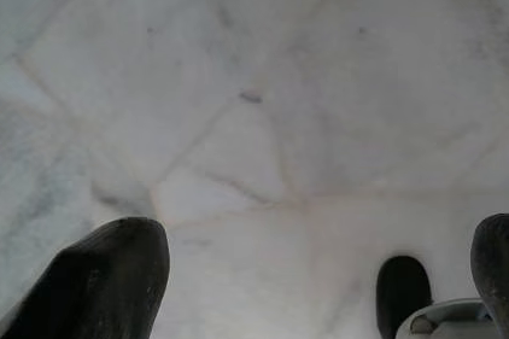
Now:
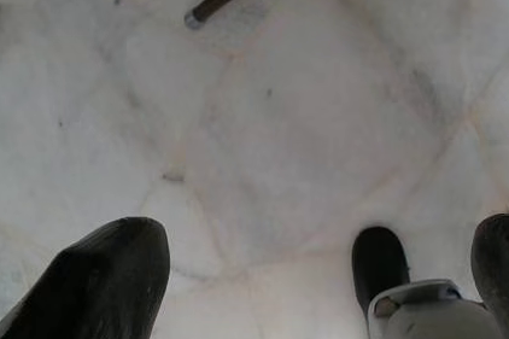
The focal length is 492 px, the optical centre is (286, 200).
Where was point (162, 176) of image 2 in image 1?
[240, 95]
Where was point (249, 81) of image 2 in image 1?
[342, 16]
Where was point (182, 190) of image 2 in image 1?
[258, 111]
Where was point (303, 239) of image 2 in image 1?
[369, 178]
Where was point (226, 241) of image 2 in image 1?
[292, 168]
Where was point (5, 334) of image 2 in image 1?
on the gripper
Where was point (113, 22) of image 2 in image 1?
out of view
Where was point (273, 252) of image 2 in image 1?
[337, 186]
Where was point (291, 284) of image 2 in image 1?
[350, 220]
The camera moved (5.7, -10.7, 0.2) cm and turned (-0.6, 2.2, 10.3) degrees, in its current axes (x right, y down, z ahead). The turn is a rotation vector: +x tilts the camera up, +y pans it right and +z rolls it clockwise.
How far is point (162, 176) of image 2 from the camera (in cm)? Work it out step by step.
In image 1: (240, 95)
Lens distortion: small
Corrected for the turn = (240, 95) rotated by (0.6, -2.2, -10.3) degrees = (202, 101)
Shift in y = 101 - 176 = -75 px
Pixels from centre = 101 - 200 = -99 px
Depth = (focal length * move down - pixels from centre * move ahead) / shift = (492 * (-10.7) - (-99) * 0.2) / (-75) = (-5264.4 - (-19.8)) / (-75) = -5244.6 / (-75) = 69.9 cm
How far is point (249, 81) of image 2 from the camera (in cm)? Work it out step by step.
In image 1: (342, 16)
Lens distortion: small
Corrected for the turn = (342, 16) rotated by (0.6, -2.2, -10.3) degrees = (289, 5)
Shift in y = 5 - 81 = -76 px
Pixels from centre = 5 - 200 = -195 px
Depth = (focal length * move down - pixels from centre * move ahead) / shift = (492 * (-10.7) - (-195) * 0.2) / (-76) = (-5264.4 - (-39)) / (-76) = -5225.4 / (-76) = 68.8 cm
